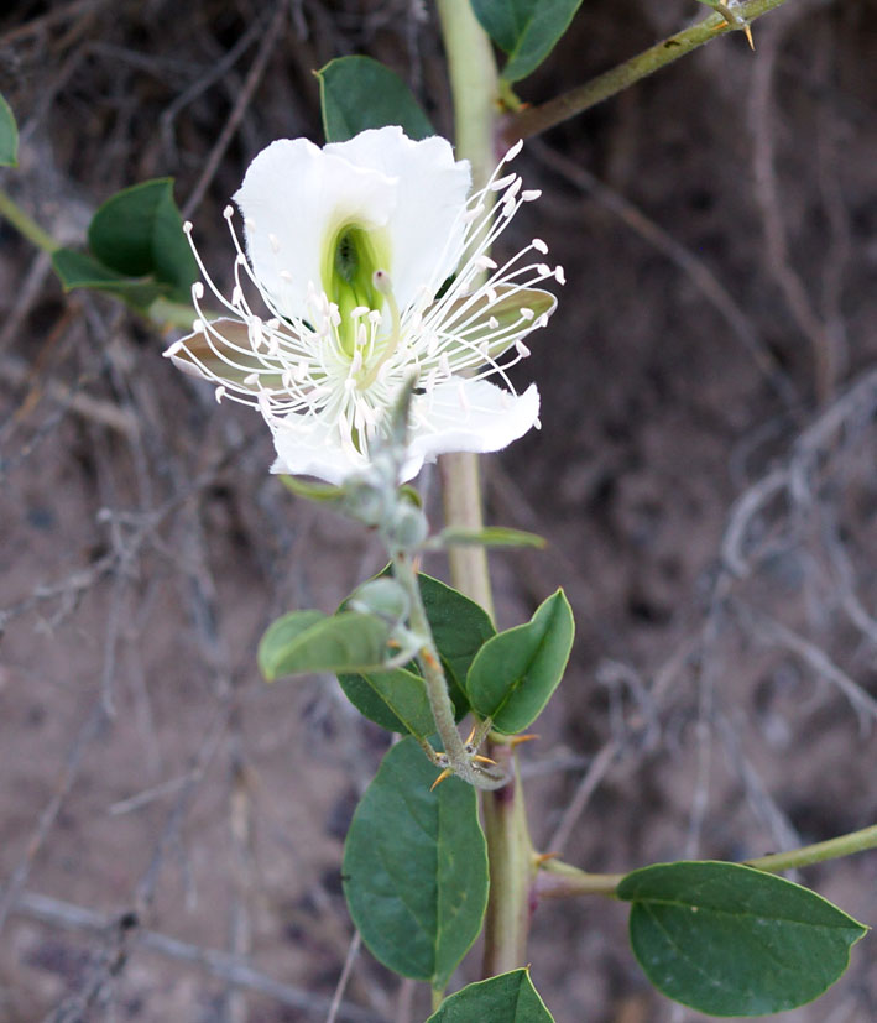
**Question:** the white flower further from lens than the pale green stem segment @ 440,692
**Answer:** Yes

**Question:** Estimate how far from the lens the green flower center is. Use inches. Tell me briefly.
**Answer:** The depth is 8.5 in.

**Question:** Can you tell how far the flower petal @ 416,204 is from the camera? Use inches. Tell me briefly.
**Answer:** About 8.0 in from the camera.

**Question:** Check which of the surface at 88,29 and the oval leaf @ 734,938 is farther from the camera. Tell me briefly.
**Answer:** The surface at 88,29 is deeper.

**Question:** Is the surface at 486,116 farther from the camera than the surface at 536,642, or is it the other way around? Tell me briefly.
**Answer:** The surface at 486,116, it's more distant.

